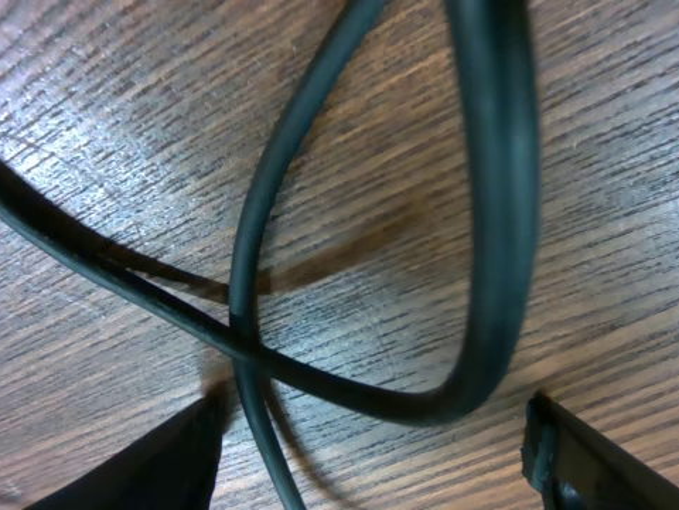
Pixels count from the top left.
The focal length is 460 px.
> Of the surface at (409, 225) and the surface at (118, 381), which is a longer way from the camera?
The surface at (118, 381)
> Please verify whether the lens is less than 5cm from the surface at (393, 129). Return a boolean.
False
> As seen in the photo, which lies farther from the camera: the surface at (644, 61) or the surface at (204, 469)?
The surface at (204, 469)
> depth from camera for the surface at (143, 445)
No need to be exact.
7cm
> Find the real distance, not the image one, between the surface at (409, 225) and the surface at (644, 61). No need to be exact.
4cm
> So is the surface at (211, 404) further from the camera than 5.7cm, would you say? Return a boolean.
True
> In the actual world, the surface at (143, 445) is how far from the surface at (211, 404)? No need to be exact.
2cm
